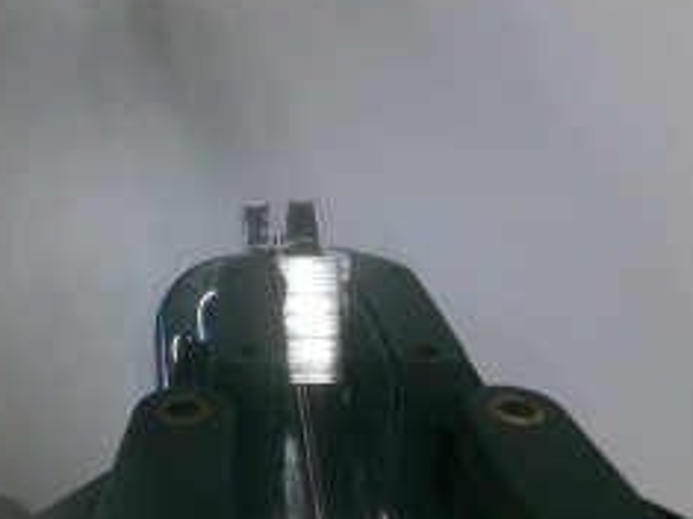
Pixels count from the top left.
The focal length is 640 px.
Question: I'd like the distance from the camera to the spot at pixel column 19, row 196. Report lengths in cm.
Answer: 16.8

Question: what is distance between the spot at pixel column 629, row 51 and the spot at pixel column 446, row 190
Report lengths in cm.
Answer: 8.8

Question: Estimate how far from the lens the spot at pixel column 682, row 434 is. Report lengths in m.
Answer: 0.152

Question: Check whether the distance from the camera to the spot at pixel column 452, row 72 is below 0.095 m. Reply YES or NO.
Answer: NO

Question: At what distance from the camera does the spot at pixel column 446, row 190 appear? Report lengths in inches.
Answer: 7.2

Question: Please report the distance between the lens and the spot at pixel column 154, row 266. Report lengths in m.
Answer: 0.161

